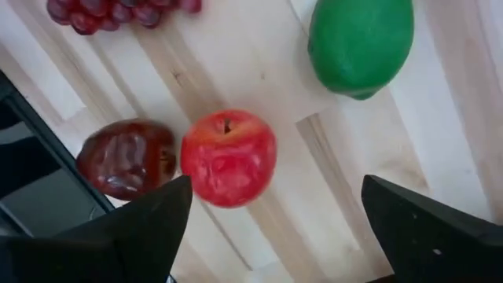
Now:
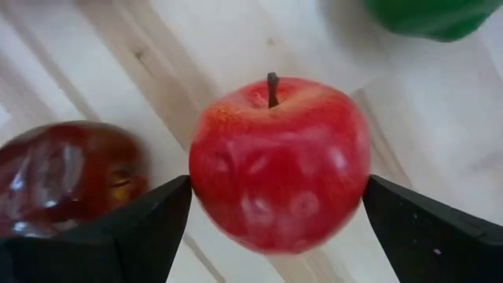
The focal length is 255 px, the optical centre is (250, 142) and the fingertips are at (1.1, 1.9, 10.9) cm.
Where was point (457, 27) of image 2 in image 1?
[360, 96]
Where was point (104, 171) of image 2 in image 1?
[157, 151]
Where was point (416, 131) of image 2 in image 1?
[347, 141]
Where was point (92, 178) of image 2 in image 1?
[150, 155]
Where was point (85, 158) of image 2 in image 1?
[146, 143]
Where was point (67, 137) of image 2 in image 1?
[135, 131]
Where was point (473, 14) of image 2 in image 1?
[365, 92]
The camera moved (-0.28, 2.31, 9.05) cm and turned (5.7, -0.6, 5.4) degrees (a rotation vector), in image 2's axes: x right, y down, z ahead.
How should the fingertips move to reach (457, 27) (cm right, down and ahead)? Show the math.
In image 1: (360, 96)
Lens distortion: small
Corrected for the turn = (360, 96) rotated by (-5.7, 0.6, -5.4) degrees = (358, 112)
Shift in x = 358 - 457 = -99 px
Pixels from centre = 358 - 250 = 108 px
Depth = (focal length · move right - pixels from centre · move ahead) / shift = (255 · (-0.28) - 108 · 9.05) / (-99) = (-71.4 - 977.4) / (-99) = -1048.8 / (-99) = 10.6 cm
Right of the camera = (x - centre x) · depth / focal length = (457 - 250) · 10.6 / 255 = 8.6 cm
Down from the camera = (y - centre y) · depth / focal length = (27 - 142) · 10.6 / 255 = -4.8 cm
From the fingertips = (right, down, depth) - fingertips = (8.6, -4.8, 10.6) - (1.1, 1.9, 10.9) = (7.5, -6.7, -0.3) cm
Would the fingertips close on that exact spot? no
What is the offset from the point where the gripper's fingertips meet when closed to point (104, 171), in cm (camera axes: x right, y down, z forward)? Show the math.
In image 1: (157, 151)
Lens distortion: small
Corrected for the turn = (157, 151) rotated by (-5.7, 0.6, -5.4) degrees = (162, 185)
Shift in x = 162 - 104 = 58 px
Pixels from centre = 162 - 250 = -88 px
Depth = (focal length · move right - pixels from centre · move ahead) / shift = (255 · (-0.28) - (-88) · 9.05) / 58 = (-71.4 - (-796.4)) / 58 = 725 / 58 = 12.5 cm
Right of the camera = (x - centre x) · depth / focal length = (104 - 250) · 12.5 / 255 = -7.2 cm
Down from the camera = (y - centre y) · depth / focal length = (171 - 142) · 12.5 / 255 = 1.4 cm
From the fingertips = (right, down, depth) - fingertips = (-7.2, 1.4, 12.5) - (1.1, 1.9, 10.9) = (-8.3, -0.5, 1.6) cm
Would the fingertips close on that exact spot? no
